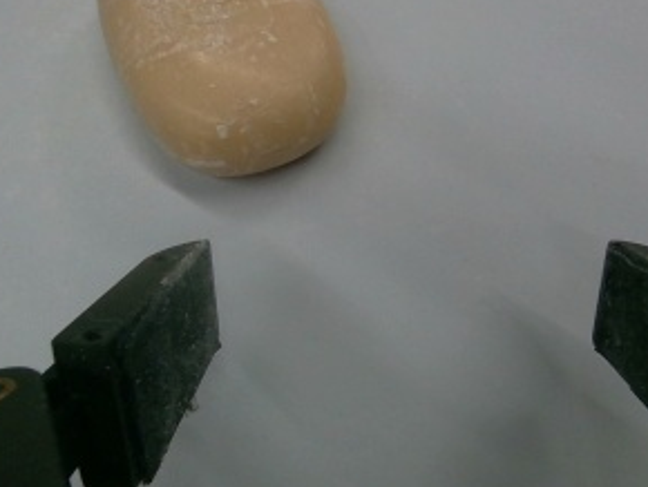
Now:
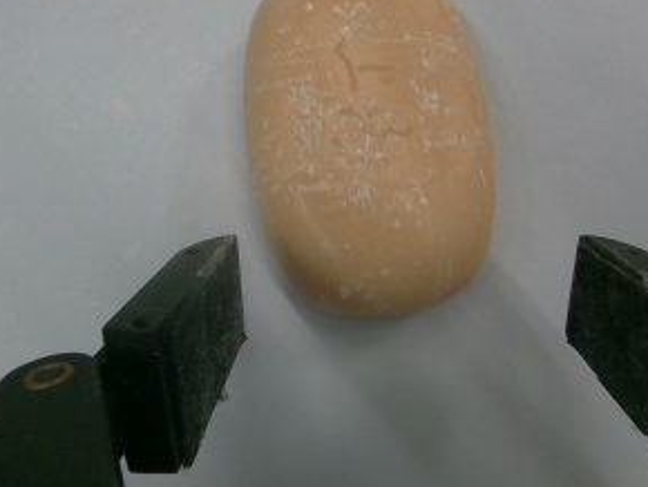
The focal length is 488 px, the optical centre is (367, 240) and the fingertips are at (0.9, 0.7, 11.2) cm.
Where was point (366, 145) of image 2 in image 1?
[212, 12]
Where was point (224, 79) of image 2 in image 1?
[85, 42]
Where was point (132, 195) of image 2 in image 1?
[7, 145]
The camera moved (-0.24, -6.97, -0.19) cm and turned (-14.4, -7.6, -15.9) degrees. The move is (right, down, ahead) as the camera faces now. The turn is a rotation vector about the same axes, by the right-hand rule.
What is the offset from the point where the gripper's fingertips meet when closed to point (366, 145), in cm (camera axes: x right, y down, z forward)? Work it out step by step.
Match in image 1: (212, 12)
Lens distortion: small
Without the rotation = (212, 12) rotated by (14.4, 7.6, 15.9) degrees = (355, -183)
Disparity in y = -183 - 145 = -328 px
Pixels from centre = -183 - 240 = -423 px
Depth = (focal length × move down - pixels from centre × move ahead) / disparity = (488 × (-6.97) - (-423) × (-0.19)) / (-328) = (-3401.36 - 80.37) / (-328) = -3481.73 / (-328) = 10.6 cm
Right of the camera = (x - centre x) × depth / focal length = (366 - 367) × 10.6 / 488 = 0.0 cm
Down from the camera = (y - centre y) × depth / focal length = (145 - 240) × 10.6 / 488 = -2.1 cm
Offset = (right, down, depth) - fingertips = (0.0, -2.1, 10.6) - (0.9, 0.7, 11.2) = (-0.9, -2.8, -0.6) cm
If I closed now, would that point be between the fingertips? no
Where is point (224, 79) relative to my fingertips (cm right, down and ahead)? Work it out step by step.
Match in image 1: (85, 42)
Lens distortion: small
Without the rotation = (85, 42) rotated by (14.4, 7.6, 15.9) degrees = (214, -174)
Disparity in y = -174 - 79 = -253 px
Pixels from centre = -174 - 240 = -414 px
Depth = (focal length × move down - pixels from centre × move ahead) / disparity = (488 × (-6.97) - (-414) × (-0.19)) / (-253) = (-3401.36 - 78.66) / (-253) = -3480.02 / (-253) = 13.8 cm
Right of the camera = (x - centre x) × depth / focal length = (224 - 367) × 13.8 / 488 = -4.0 cm
Down from the camera = (y - centre y) × depth / focal length = (79 - 240) × 13.8 / 488 = -4.6 cm
Offset = (right, down, depth) - fingertips = (-4.0, -4.6, 13.8) - (0.9, 0.7, 11.2) = (-4.9, -5.3, 2.6) cm
If I closed now, would that point be between the fingertips? no
